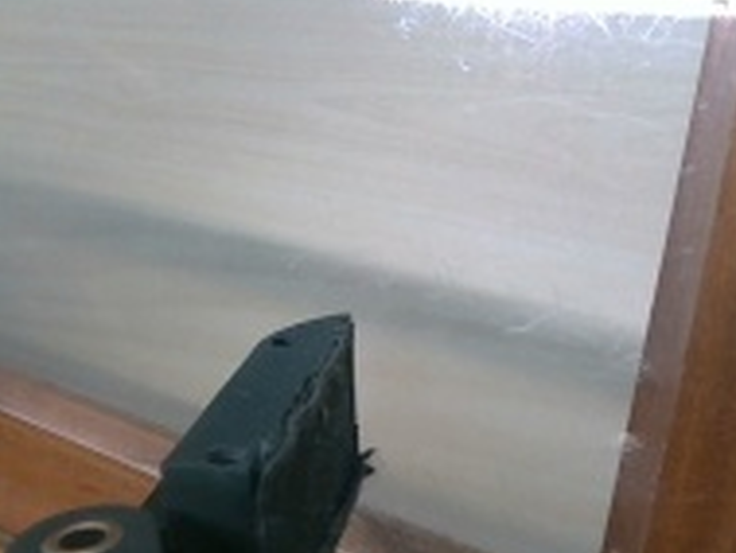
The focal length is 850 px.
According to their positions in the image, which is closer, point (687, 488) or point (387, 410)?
point (687, 488)

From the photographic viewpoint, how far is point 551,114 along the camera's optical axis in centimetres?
23.3

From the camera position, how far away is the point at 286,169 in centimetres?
25.6

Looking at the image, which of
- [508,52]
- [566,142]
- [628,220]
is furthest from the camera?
[508,52]

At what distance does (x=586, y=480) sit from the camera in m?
0.166

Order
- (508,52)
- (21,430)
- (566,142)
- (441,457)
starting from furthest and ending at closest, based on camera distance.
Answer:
(508,52)
(566,142)
(441,457)
(21,430)

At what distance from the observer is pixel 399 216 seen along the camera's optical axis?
229 millimetres

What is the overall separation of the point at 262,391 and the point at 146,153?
0.216 metres

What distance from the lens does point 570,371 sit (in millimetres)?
183

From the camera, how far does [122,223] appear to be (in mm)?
266

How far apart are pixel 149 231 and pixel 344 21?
0.317 ft

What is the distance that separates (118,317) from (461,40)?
0.425 ft

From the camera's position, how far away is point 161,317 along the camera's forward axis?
237mm

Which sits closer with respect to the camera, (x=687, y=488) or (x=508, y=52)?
(x=687, y=488)

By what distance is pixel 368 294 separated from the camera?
217 millimetres

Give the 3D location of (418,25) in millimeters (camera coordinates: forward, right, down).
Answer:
(278, 17, -81)

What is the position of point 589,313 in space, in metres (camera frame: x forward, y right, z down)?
(0.190, 0.051, 0.008)

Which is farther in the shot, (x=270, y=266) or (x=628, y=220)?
(x=270, y=266)

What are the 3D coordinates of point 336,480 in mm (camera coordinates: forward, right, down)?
(85, -3, 20)

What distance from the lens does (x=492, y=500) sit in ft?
0.562

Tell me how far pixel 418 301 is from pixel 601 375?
51 mm

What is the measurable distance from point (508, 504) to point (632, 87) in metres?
0.124

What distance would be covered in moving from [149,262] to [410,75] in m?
0.094
